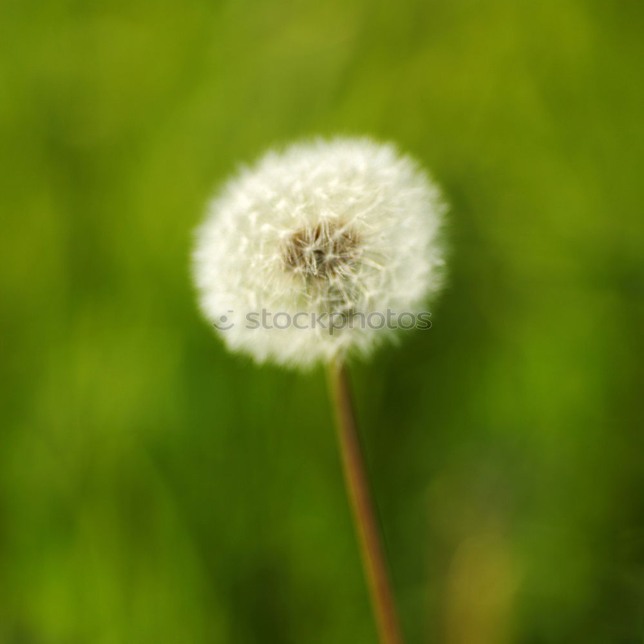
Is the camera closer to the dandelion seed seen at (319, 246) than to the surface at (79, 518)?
yes
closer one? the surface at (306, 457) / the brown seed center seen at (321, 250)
brown seed center seen at (321, 250)
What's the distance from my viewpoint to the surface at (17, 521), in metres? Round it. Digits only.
0.20
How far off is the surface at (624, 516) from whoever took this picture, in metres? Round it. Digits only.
0.18
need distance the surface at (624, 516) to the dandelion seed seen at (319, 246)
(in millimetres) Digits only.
83
